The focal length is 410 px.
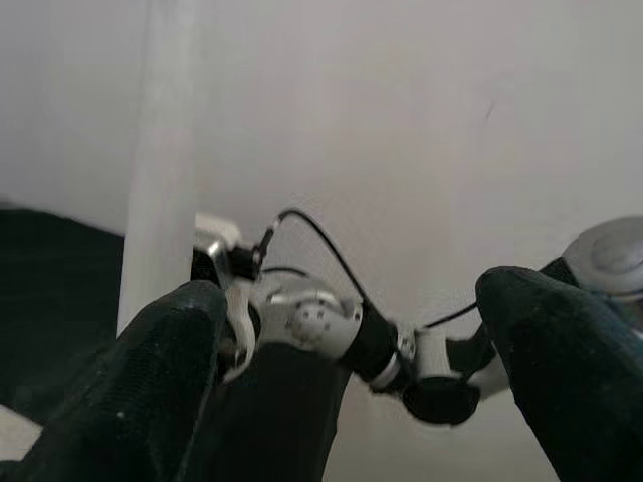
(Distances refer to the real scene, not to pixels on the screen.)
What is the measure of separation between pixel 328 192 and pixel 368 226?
0.085 meters

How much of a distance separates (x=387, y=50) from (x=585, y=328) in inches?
23.22

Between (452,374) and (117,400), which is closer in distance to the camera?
(117,400)

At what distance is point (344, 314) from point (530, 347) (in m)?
0.271

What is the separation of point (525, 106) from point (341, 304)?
417 millimetres

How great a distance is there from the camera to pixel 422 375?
0.354 metres

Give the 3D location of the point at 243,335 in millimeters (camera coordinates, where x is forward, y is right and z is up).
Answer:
(311, -60, -73)

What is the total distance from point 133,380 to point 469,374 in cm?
33.4

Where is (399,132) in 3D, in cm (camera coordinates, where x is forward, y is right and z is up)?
(60.8, 11.5, 16.2)

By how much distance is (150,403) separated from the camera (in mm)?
62

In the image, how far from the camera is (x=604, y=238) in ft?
0.894

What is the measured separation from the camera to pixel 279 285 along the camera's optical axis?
0.337 m

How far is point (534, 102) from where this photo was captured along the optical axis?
557mm

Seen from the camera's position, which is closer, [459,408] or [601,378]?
[601,378]

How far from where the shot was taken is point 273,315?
332 millimetres

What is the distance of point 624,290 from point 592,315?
9.41 inches

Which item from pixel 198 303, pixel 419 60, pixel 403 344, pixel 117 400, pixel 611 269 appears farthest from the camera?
pixel 419 60

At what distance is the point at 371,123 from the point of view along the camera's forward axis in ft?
2.011

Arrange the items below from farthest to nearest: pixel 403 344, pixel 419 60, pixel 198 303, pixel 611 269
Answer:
pixel 419 60, pixel 403 344, pixel 611 269, pixel 198 303

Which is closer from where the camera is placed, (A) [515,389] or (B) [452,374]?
(A) [515,389]

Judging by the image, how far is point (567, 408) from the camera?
0.068m

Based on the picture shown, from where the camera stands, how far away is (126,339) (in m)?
0.072

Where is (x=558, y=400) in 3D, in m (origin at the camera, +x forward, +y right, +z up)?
(0.070, 0.041, -0.028)
